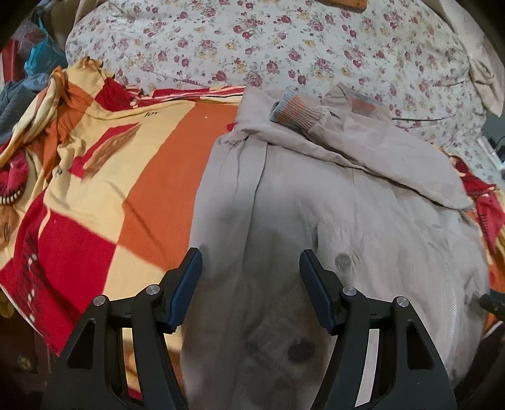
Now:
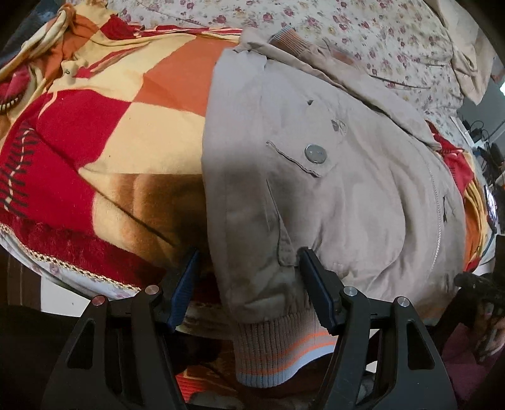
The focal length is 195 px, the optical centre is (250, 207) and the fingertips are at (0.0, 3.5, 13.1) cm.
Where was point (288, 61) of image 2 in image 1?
[294, 145]
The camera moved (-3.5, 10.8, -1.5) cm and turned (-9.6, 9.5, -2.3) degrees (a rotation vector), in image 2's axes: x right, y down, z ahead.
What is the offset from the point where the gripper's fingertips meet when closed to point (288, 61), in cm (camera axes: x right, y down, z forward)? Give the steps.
In image 1: (294, 145)
Lens distortion: too large to triangulate
Depth by eye: about 22.2 cm
Right of the camera: about 5.5 cm
Down from the camera: about -21.3 cm
From the fingertips = (right, down, depth) - fingertips = (5.5, -21.3, 22.2) - (0.0, 3.5, 13.1) = (5.5, -24.8, 9.1) cm
If I closed now, would that point be between the fingertips? no
